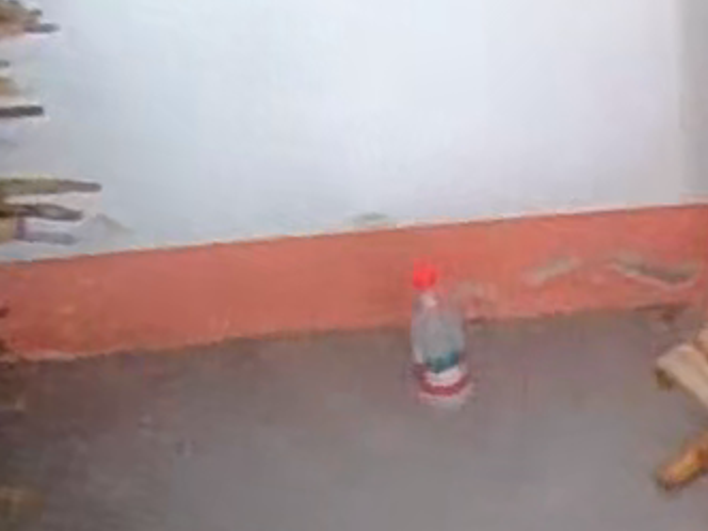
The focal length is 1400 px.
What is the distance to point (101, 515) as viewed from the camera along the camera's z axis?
5.585ft

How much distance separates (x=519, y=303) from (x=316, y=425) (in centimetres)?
28.9

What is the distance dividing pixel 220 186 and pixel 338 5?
9.81 inches

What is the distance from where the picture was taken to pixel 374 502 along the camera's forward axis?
1.688 m

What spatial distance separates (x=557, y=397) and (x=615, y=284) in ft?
0.516

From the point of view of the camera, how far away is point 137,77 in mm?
1567

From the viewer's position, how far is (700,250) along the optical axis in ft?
5.524

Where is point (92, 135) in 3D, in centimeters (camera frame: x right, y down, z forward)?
(-27.5, -14.0, 156.6)

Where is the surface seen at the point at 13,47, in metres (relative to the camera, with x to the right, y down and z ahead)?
(-0.337, -0.220, 1.484)

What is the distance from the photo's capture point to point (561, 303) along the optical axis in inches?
67.68

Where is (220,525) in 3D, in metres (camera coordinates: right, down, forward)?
(-0.153, 0.307, 1.688)

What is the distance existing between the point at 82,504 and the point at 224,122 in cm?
48.0

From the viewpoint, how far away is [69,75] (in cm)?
152.7

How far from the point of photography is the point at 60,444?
1716mm

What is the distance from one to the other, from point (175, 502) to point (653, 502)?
1.856ft

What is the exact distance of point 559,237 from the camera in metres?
1.693

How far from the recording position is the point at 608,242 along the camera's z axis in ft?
5.572
